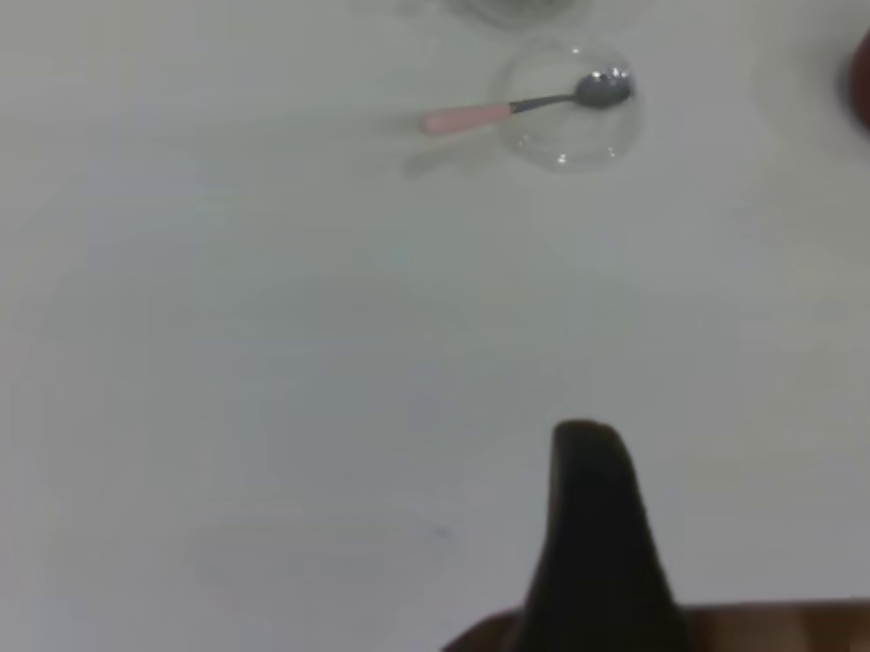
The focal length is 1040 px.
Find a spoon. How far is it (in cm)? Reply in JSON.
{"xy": [605, 89], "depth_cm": 61.1}
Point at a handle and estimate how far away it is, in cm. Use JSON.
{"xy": [453, 120], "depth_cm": 59.3}
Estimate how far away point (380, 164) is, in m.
0.580
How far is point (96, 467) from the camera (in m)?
0.494
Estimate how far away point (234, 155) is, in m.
0.575
